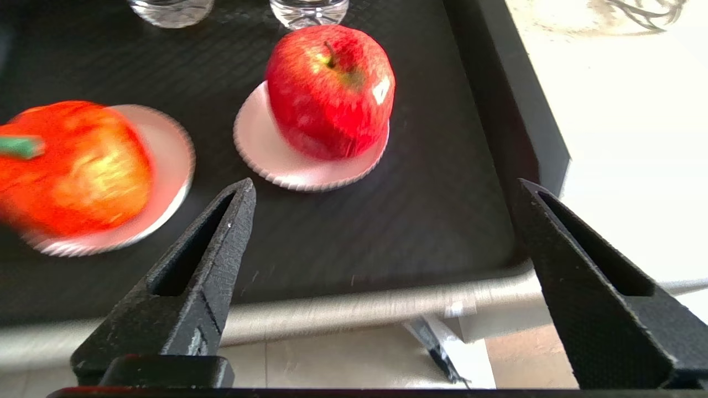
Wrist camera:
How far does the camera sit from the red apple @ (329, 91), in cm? 22.4 cm
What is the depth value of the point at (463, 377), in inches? 38.0 in
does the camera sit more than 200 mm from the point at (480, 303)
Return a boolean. true
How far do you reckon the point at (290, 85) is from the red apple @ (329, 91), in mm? 26 mm
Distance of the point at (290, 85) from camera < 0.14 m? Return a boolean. false
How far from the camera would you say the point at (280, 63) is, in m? 0.230 m
